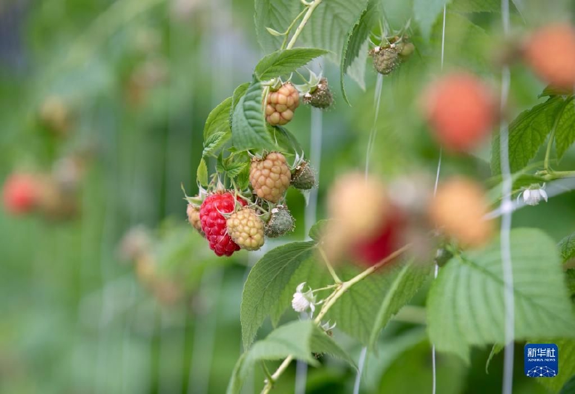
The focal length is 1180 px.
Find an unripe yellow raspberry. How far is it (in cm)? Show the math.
Pixel: (462, 212)
Endpoints: (443, 183), (482, 244)
Size in the image = sqrt((482 - 443)^2 + (244 - 183)^2) = 72 px
Real size: about 2.0 cm
Depth = focal length * real size / size in the image = 1180 * 2.0 / 72 = 32.8 cm
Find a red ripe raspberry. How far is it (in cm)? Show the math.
Pixel: (460, 111)
Endpoints: (450, 75), (470, 149)
Size in the image = sqrt((470 - 450)^2 + (149 - 75)^2) = 77 px
Real size: about 2.0 cm
Depth = focal length * real size / size in the image = 1180 * 2.0 / 77 = 30.6 cm
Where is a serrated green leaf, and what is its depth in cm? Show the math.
Pixel: (269, 284)
Endpoints: (243, 345), (296, 242)
Size in the image = sqrt((296 - 243)^2 + (345 - 242)^2) = 116 px
Real size: about 4.3 cm
Depth = focal length * real size / size in the image = 1180 * 4.3 / 116 = 43.7 cm
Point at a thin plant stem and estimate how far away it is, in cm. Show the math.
Pixel: (329, 265)
Endpoints: (318, 246), (338, 283)
Size in the image = sqrt((338 - 318)^2 + (283 - 246)^2) = 42 px
Real size: about 1.5 cm
Depth = focal length * real size / size in the image = 1180 * 1.5 / 42 = 42.1 cm
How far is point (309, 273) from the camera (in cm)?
45.3
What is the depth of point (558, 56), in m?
0.335
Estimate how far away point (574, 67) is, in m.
0.335
